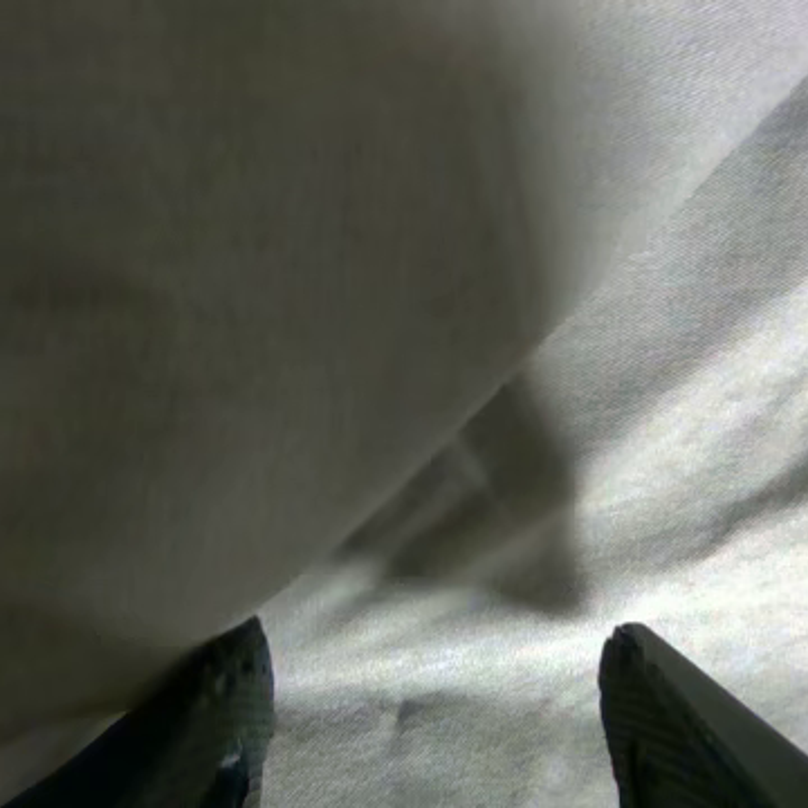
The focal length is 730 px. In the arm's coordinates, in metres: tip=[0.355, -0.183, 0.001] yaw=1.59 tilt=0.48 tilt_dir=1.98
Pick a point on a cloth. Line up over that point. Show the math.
Cloth: pixel (602, 301)
Where the gripper would land: (390, 612)
Offset right in the picture ≈ 0.035 m
Offset up in the picture ≈ 0.043 m
Picture right, in the arm's axes = (cos(yaw), sin(yaw)) = (cos(1.59), sin(1.59)) = (-0.019, 1.000)
Picture up, in the arm's axes = (-sin(yaw), cos(yaw)) = (-1.000, -0.019)
Move = offset right × picture right + offset up × picture up = 0.035 × (-0.019, 1.000) + 0.043 × (-1.000, -0.019) = (-0.044, 0.034) m
New position = tip + move = (0.355, -0.183) + (-0.044, 0.034) = (0.311, -0.149) m
Length of the move = √((-0.044)² + 0.034²) = 0.056 m
Lined up before the move (within 0.02 m)? 0.056 ≥ 0.02, so no
